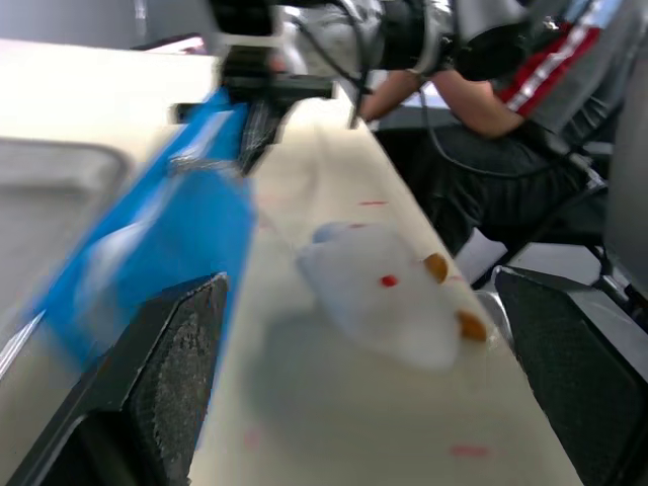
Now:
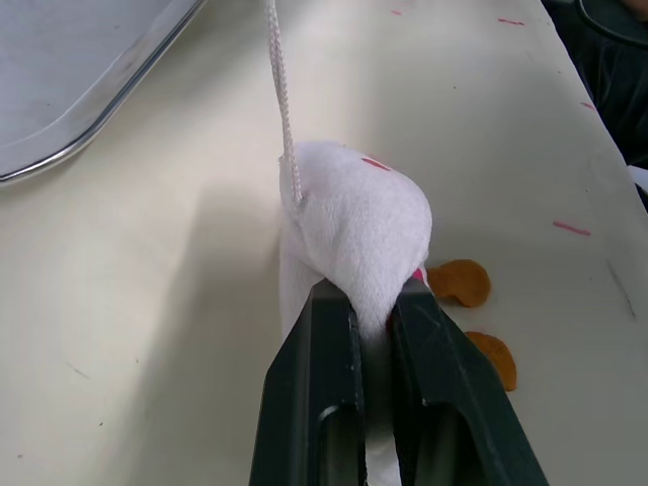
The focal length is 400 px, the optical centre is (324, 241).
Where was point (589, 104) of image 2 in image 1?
[457, 276]
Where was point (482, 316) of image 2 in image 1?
out of view
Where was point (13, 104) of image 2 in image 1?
out of view
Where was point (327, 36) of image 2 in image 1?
hidden
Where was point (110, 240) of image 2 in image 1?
out of view
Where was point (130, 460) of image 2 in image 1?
out of view
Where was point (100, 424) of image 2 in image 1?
out of view
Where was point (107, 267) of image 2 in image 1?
out of view
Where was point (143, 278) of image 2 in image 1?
out of view
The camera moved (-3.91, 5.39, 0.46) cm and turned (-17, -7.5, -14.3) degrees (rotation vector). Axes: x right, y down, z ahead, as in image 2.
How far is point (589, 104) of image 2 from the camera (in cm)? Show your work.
Match in image 1: (457, 276)
Lens distortion: small
Without the rotation = (457, 276) rotated by (17, 7.5, 14.3) degrees = (520, 197)
Shift in y = 197 - 104 = 93 px
Pixels from centre = 197 - 241 = -44 px
Depth = (focal length · move down - pixels from centre · move ahead) / shift = (400 · 5.39 - (-44) · 0.46) / 93 = (2156 - (-20.24)) / 93 = 2176.24 / 93 = 23.4 cm
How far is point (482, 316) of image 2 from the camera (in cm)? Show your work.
Match in image 1: out of view, so can't triangulate
Depth by eye ≈ 13.7 cm
